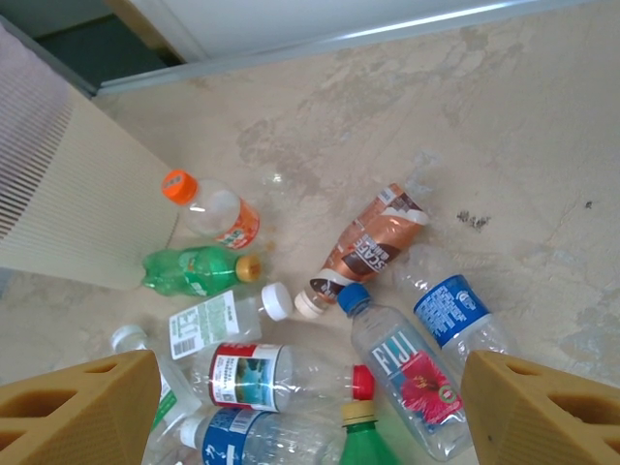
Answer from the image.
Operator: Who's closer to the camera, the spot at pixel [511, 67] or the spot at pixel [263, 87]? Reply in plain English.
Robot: Closer: the spot at pixel [511, 67]
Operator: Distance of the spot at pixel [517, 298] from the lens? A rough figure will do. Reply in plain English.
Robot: I'd say 35 cm.
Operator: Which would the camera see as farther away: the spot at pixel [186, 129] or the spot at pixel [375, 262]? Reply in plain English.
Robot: The spot at pixel [186, 129].
